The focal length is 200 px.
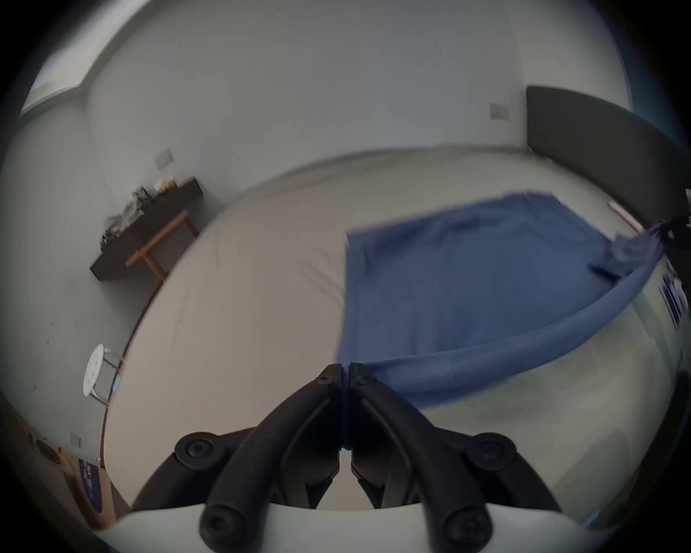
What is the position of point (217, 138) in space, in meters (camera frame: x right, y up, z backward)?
(-0.760, 0.825, -0.876)

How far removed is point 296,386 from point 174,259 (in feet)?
6.111

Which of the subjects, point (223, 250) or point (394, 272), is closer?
point (394, 272)

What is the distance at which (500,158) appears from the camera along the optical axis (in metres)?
0.702

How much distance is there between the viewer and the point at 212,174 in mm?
1026

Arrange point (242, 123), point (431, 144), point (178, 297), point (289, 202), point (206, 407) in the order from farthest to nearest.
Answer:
point (431, 144) → point (242, 123) → point (289, 202) → point (178, 297) → point (206, 407)

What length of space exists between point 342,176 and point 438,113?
0.765m

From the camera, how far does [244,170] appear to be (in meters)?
1.045

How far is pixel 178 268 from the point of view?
58.8 centimetres

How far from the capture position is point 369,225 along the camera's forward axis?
0.463 meters

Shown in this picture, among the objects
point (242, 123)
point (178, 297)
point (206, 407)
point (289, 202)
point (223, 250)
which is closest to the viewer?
point (206, 407)

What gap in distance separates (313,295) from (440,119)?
1249mm

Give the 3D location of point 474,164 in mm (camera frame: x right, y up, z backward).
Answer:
(540, 474, -665)

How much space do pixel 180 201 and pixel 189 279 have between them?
31.19 inches

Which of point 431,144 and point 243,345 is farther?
point 431,144

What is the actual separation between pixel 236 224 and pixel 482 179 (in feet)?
2.992

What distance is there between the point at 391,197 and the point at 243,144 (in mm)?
987

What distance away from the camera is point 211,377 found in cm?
25.8

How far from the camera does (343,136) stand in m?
0.967

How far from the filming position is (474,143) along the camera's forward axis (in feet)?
3.123

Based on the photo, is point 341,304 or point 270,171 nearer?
point 341,304

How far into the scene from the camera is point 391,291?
0.298 meters

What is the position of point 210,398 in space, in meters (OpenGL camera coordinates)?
(-0.206, -0.185, -0.231)
